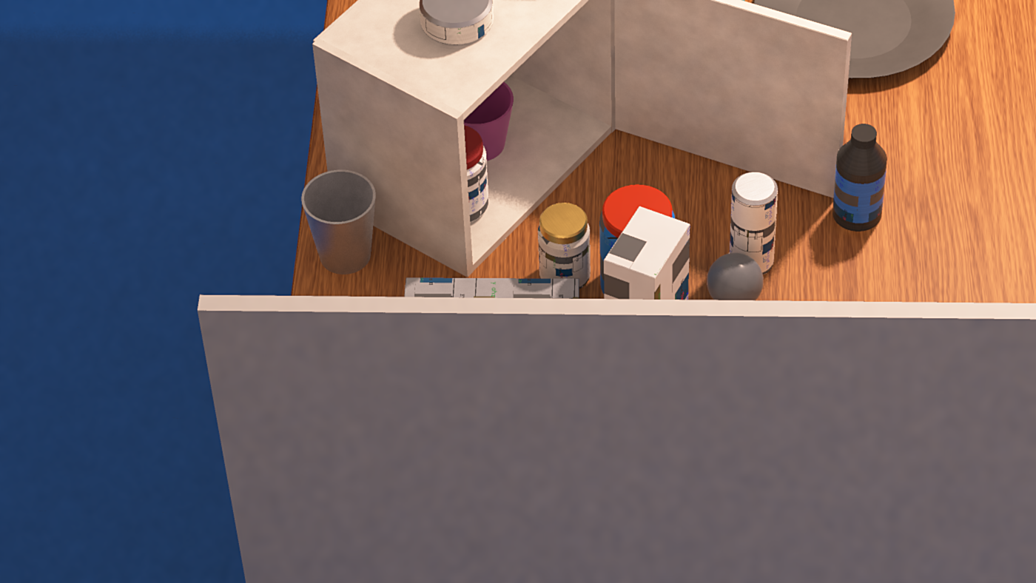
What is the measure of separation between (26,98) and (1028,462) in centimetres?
252.5

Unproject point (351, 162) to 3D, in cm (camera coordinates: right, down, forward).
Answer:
(-20.0, -15.4, 339.2)

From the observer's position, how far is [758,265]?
335.9cm

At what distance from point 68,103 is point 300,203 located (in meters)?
0.48

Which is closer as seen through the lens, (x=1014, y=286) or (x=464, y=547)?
(x=464, y=547)

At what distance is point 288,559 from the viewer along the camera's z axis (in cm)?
307.1

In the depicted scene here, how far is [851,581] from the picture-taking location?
3.06 meters

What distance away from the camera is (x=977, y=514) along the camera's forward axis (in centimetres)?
296.1

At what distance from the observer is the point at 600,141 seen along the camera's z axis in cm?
353.1

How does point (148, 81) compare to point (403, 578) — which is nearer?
point (403, 578)

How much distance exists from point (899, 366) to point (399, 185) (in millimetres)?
796

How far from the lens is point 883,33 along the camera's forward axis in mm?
3641

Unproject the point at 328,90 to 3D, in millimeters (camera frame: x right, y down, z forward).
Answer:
(-221, -235, 3320)

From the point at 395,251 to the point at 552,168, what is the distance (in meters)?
0.23

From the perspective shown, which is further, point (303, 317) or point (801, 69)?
point (801, 69)

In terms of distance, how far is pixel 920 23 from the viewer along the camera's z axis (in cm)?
364.6

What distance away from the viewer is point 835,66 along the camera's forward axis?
10.804ft
